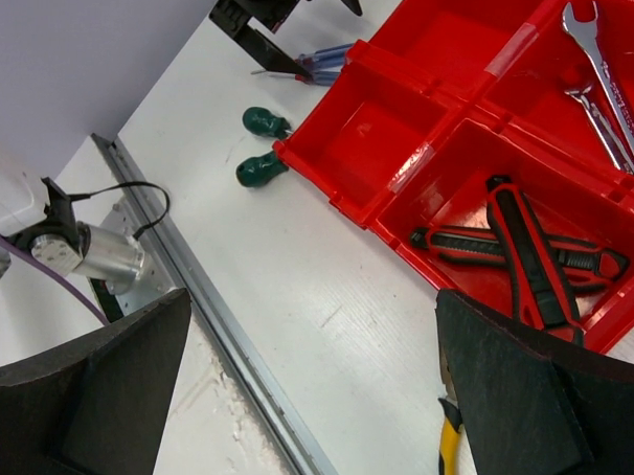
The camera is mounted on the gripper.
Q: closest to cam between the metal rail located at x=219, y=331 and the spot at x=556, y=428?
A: spot at x=556, y=428
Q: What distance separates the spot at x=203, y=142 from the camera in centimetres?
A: 57.6
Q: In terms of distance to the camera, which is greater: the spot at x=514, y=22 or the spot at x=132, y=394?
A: spot at x=514, y=22
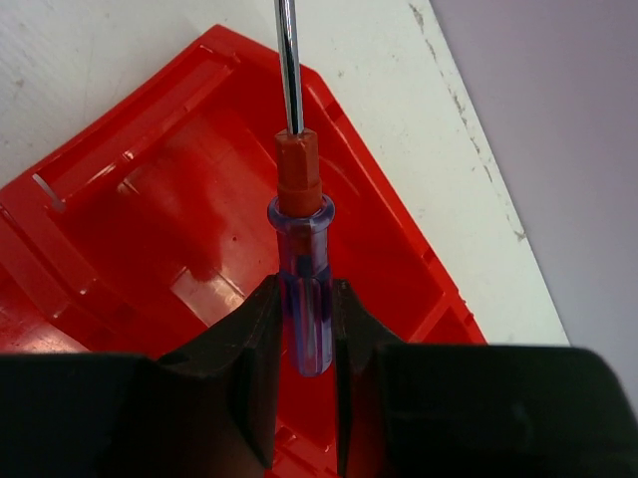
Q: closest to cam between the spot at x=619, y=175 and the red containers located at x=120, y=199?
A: red containers located at x=120, y=199
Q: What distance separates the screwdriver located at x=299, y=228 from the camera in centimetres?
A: 12.0
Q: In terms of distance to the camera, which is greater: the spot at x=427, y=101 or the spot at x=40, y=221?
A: spot at x=427, y=101
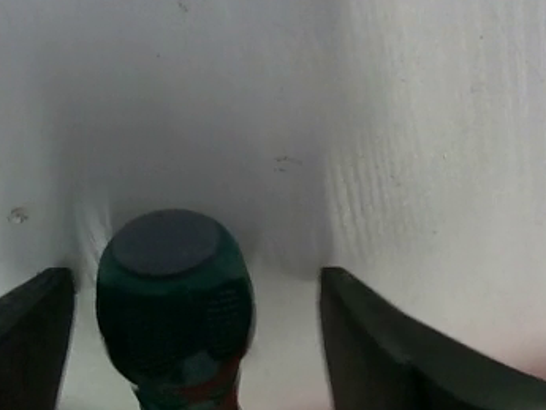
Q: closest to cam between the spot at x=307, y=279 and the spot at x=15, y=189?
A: spot at x=15, y=189
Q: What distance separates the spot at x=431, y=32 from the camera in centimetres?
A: 13.2
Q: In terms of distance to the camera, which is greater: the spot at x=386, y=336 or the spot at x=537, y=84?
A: spot at x=537, y=84
